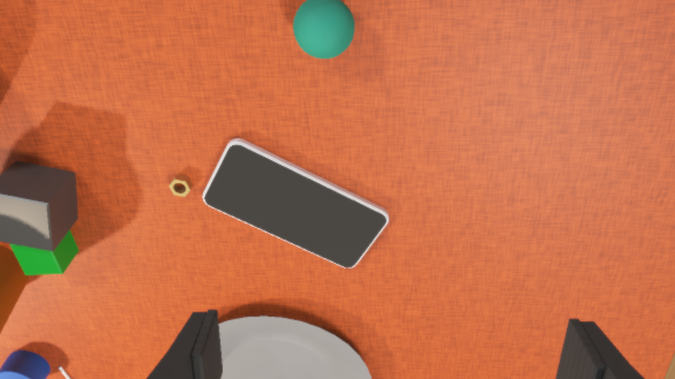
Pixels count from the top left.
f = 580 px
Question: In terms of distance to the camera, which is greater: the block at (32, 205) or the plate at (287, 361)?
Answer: The plate.

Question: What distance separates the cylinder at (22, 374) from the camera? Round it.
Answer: 61 cm.

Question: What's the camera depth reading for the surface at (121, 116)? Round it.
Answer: 47 cm.

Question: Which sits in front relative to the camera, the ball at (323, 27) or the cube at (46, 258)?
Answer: The ball.

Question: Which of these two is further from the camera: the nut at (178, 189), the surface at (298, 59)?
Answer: The nut at (178, 189).

